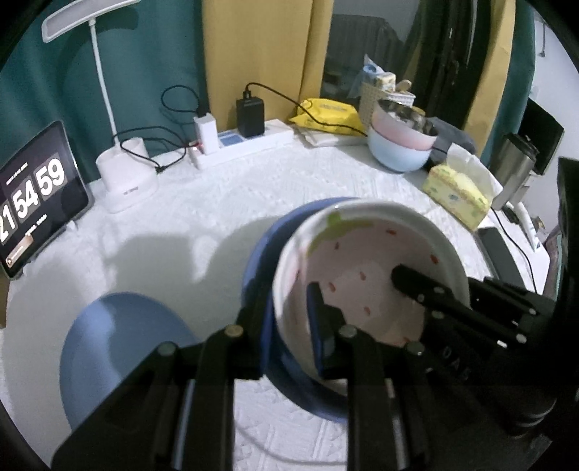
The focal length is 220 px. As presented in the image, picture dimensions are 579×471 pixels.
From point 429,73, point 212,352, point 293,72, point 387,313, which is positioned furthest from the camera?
point 429,73

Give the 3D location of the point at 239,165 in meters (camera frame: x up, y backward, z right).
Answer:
(0.112, -0.348, -0.080)

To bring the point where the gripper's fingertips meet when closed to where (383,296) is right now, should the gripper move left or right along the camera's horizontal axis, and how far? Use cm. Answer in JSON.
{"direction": "right", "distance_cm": 6.7}

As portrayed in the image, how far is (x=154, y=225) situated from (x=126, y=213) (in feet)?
0.22

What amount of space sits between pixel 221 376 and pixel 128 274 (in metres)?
0.23

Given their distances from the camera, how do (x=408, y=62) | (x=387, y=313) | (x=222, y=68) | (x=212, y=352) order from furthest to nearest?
(x=408, y=62) > (x=222, y=68) > (x=387, y=313) > (x=212, y=352)

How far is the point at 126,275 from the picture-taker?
0.694 feet

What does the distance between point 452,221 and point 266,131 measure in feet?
1.19

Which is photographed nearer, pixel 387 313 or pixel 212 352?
pixel 212 352

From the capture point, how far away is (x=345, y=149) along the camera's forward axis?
39.7 centimetres

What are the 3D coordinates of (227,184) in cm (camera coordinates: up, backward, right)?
(7.3, -31.7, -9.1)

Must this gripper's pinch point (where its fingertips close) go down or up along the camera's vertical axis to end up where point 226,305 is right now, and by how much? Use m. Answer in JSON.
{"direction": "down", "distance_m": 0.035}

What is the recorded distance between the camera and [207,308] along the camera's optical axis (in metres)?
0.20

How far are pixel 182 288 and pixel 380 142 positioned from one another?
351mm

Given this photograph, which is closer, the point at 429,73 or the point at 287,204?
the point at 287,204

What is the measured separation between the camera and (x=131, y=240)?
24.3 centimetres

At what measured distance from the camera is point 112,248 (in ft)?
0.76

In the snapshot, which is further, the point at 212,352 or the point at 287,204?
the point at 287,204

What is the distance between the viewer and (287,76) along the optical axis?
1.133 feet

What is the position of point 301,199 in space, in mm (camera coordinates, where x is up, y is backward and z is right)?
(49, -304, 18)

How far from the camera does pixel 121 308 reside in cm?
16.7

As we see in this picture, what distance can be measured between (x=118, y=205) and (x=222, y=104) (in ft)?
0.82

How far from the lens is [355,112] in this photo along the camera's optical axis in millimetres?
388

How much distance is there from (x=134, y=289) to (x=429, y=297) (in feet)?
0.89

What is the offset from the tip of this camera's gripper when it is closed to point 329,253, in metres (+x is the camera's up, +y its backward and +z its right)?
(0.022, -0.017, 0.027)

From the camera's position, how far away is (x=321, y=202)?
0.18 meters

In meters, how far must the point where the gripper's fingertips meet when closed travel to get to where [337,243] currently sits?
0.05
